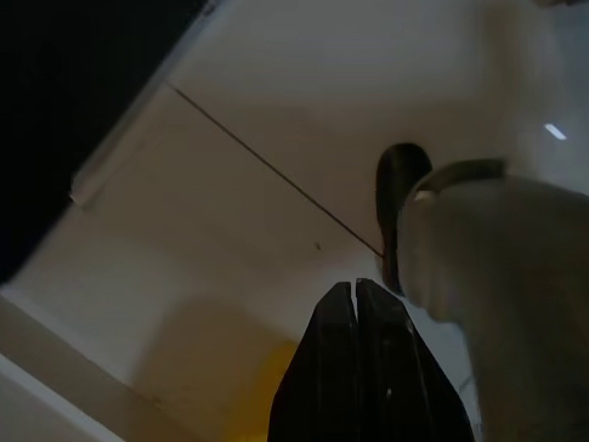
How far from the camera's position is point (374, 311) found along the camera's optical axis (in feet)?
0.281

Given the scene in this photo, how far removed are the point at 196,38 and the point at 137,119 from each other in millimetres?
115

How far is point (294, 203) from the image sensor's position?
606 mm

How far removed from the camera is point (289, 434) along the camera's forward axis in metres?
0.068

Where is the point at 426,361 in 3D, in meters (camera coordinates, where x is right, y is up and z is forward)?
(0.021, -0.023, 0.076)

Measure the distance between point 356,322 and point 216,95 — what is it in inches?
21.04

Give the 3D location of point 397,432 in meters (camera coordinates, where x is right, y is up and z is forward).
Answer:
(0.014, -0.030, 0.066)

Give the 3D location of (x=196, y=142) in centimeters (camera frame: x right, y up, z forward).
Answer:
(-11.6, 9.3, 59.3)

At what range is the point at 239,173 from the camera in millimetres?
600

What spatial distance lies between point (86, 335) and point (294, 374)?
605mm

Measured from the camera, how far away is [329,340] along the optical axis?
0.269ft

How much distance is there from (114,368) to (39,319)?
0.108 m

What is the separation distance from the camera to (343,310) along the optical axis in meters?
0.091

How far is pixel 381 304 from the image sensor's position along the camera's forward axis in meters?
0.088

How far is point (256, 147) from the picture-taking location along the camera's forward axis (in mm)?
596

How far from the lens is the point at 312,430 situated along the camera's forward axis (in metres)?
0.067
